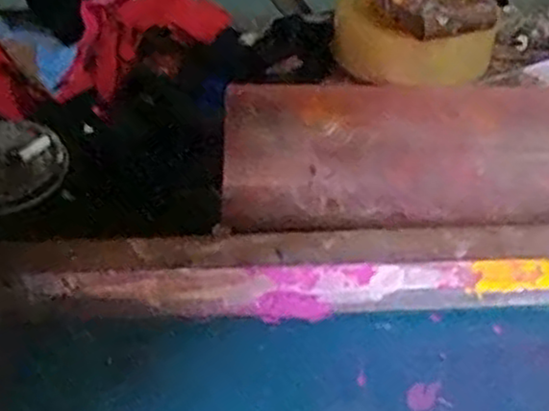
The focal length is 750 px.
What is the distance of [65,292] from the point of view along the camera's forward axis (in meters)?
0.43

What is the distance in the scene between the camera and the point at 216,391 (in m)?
0.41

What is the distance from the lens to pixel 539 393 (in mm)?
412

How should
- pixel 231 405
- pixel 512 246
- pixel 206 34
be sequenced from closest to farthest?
1. pixel 231 405
2. pixel 512 246
3. pixel 206 34

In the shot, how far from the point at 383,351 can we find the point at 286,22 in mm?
388

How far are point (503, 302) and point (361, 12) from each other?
0.33 metres

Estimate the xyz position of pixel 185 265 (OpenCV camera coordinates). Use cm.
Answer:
(-5.1, 3.4, 42.8)

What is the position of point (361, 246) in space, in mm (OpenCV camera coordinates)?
(51, 24, 445)

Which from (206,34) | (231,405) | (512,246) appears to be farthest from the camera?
(206,34)

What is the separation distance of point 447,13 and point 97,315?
39.1 centimetres

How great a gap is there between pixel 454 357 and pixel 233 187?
167mm

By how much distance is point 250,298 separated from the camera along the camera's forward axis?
17.35 inches

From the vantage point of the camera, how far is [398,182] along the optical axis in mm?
467

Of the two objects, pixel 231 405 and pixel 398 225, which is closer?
pixel 231 405

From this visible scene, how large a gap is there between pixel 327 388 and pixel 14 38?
16.18 inches

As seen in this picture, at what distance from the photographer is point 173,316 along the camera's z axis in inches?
17.46

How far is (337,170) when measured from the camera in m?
0.46

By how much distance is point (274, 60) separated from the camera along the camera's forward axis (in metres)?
0.71

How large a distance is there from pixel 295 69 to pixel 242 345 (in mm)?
353

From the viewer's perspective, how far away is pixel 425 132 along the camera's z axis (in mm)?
501

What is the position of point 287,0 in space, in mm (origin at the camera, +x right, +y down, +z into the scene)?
(20, -300, 1093)

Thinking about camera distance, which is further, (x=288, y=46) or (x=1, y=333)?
(x=288, y=46)

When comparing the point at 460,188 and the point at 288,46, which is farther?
the point at 288,46
